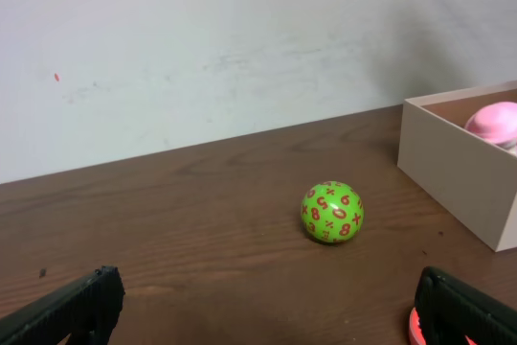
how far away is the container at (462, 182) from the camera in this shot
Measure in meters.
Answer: about 0.328 meters
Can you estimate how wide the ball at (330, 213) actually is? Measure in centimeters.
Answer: about 6.3 centimeters
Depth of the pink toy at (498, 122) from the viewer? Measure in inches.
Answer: about 12.8 inches
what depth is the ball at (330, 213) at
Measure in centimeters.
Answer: about 30.9 centimeters
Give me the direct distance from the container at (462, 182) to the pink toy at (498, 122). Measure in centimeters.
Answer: about 7.4 centimeters
